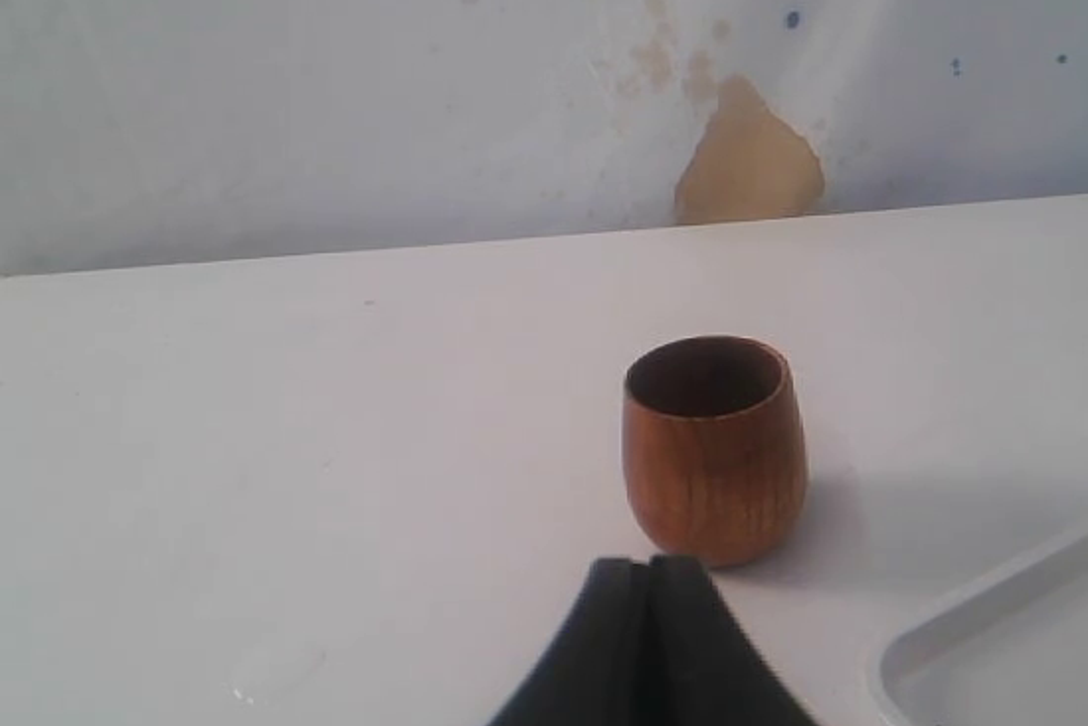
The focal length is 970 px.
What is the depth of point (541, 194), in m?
0.74
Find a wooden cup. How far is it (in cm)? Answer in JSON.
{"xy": [713, 446], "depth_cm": 35.9}
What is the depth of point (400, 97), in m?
0.71
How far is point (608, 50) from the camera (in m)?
0.68
